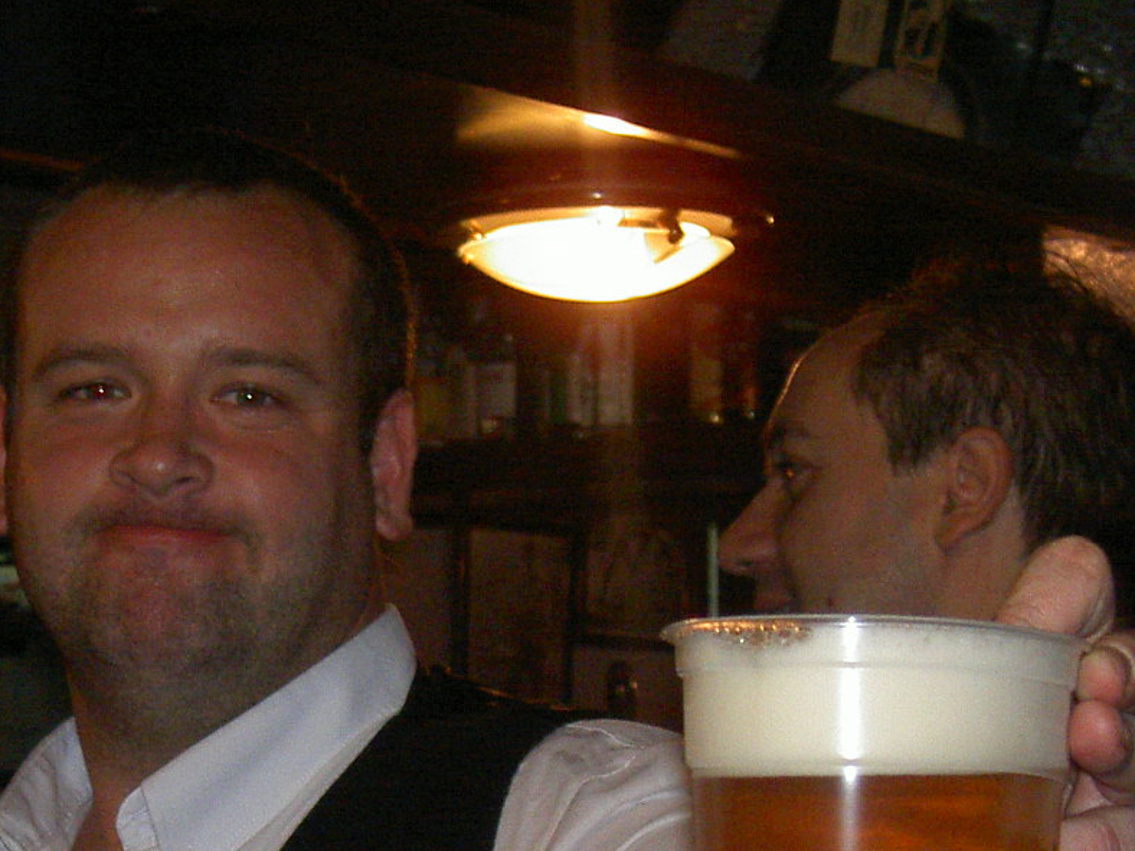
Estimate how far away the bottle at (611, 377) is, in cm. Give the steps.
Opposite edges: (614, 312), (616, 428)
Physical span ≈ 22.5 cm
Apparent span = √((616 − 614)² + (428 − 312)²) = 116 px
Focal length ≈ 3670 px
Depth = focal length × physical span / apparent span = 3670 × 22.5 / 116 = 711.9 cm
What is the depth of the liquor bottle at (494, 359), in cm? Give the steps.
Opposite edges: (490, 299), (489, 438)
Physical span ≈ 27.4 cm
Apparent span = √((490 − 489)² + (438 − 299)²) = 139 px
Depth = focal length × physical span / apparent span = 3670 × 27.4 / 139 = 723.4 cm
